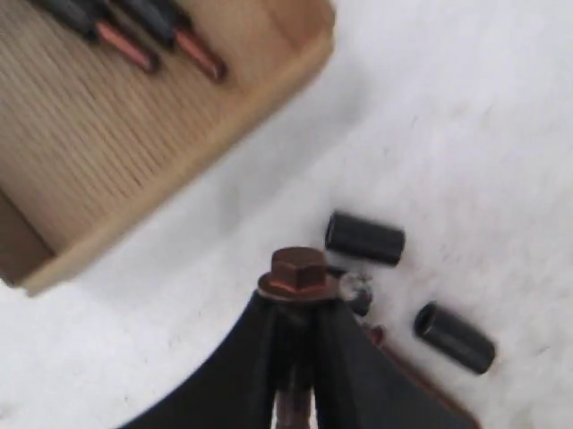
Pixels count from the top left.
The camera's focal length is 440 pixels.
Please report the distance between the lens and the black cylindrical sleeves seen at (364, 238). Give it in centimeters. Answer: Roughly 22.2 centimeters from the viewpoint.
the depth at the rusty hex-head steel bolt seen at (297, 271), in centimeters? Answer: Looks like 10.2 centimeters.
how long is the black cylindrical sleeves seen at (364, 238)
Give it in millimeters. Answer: close to 39 millimeters
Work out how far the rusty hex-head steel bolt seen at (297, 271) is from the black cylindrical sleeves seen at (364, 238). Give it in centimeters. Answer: Around 12.6 centimeters, point to point.
